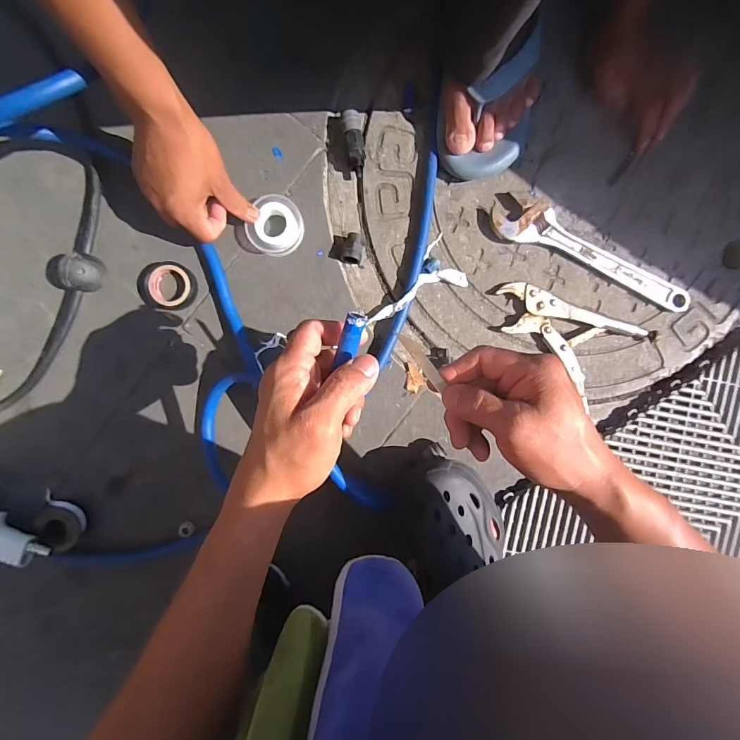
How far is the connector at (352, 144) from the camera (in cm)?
50.5
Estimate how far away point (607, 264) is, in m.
0.52
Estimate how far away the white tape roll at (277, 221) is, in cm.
50.0
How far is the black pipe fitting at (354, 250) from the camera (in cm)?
50.9
